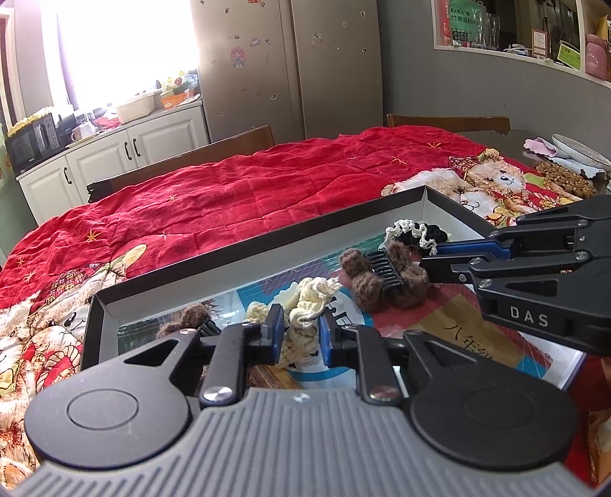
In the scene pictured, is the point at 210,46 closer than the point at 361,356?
No

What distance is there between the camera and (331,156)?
450 mm

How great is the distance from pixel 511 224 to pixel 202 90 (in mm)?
1229

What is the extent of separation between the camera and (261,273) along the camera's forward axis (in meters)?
0.22

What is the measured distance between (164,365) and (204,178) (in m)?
0.39

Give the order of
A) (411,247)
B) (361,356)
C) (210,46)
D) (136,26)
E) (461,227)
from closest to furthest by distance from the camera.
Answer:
1. (361,356)
2. (411,247)
3. (461,227)
4. (210,46)
5. (136,26)

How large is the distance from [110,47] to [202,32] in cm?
111.7

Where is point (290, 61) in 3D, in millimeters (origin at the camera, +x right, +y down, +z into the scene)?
(-56, -828, 1111)

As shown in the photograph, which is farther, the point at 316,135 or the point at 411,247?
the point at 316,135

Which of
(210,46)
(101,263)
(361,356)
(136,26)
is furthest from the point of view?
(136,26)

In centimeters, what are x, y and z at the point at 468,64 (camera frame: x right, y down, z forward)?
(67.0, -72.1, 83.5)

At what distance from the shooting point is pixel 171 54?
1.49m

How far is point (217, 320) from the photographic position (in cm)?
19.4

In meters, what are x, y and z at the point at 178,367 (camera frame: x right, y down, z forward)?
(-0.034, 0.034, 0.068)

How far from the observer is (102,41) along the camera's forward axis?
4.065ft

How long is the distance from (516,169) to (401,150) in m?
0.21

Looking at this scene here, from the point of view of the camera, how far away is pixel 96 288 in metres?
0.24

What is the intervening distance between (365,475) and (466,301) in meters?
0.19

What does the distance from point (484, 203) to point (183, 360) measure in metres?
0.36

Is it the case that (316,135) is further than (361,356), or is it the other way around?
(316,135)

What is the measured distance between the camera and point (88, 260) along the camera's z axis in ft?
0.92

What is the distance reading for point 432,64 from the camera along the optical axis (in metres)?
1.01

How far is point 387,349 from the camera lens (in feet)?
0.28
